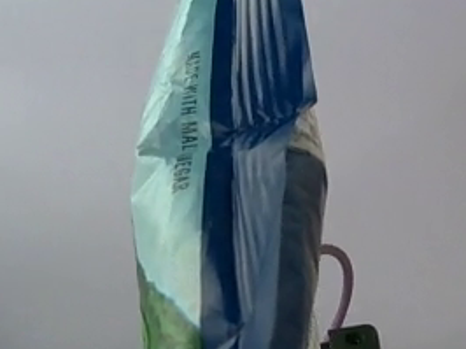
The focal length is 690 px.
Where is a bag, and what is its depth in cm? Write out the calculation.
Pixel: (230, 169)
Edges: (133, 213), (320, 232)
Apparent span = sqrt((320 - 133)**2 + (232 - 213)**2) = 188 px
Actual span ~ 2.2 cm
Depth = focal length * actual span / apparent span = 690 * 2.2 / 188 = 8.1 cm
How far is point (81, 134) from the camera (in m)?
0.741
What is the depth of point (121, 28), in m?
0.709
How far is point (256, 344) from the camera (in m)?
0.072
